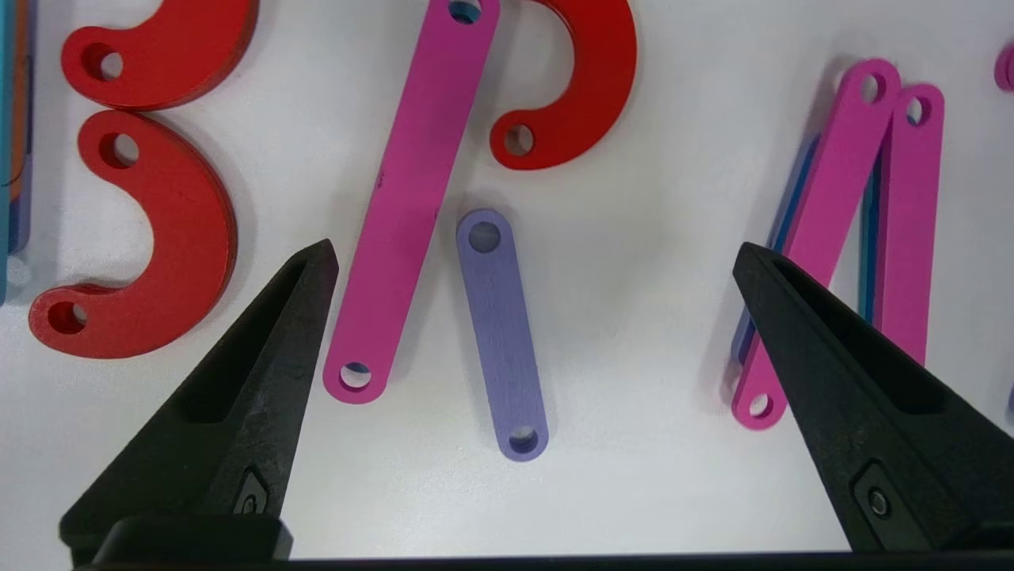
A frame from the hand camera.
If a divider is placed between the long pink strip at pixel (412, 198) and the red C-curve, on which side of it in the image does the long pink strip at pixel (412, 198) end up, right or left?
left

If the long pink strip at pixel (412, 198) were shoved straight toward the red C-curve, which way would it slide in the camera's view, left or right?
right

